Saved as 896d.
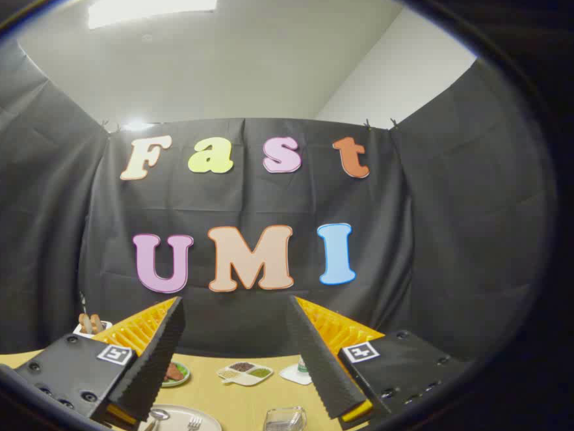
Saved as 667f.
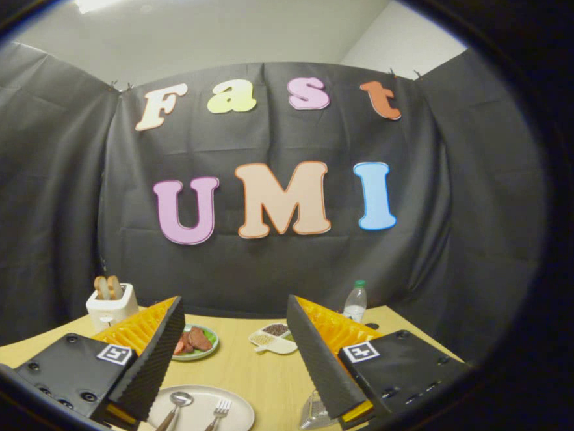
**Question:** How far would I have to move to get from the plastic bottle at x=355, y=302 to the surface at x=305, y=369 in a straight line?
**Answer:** My estimate is 24.3 centimetres.

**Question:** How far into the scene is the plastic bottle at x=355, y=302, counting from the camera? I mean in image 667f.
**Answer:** Maybe 52.1 centimetres.

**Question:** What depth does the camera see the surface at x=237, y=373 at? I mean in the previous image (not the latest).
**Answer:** Around 53.0 centimetres.

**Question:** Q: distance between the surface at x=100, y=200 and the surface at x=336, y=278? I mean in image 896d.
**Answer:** Approximately 124.7 centimetres.

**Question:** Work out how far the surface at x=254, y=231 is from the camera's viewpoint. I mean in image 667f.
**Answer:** Roughly 79.1 centimetres from the viewpoint.

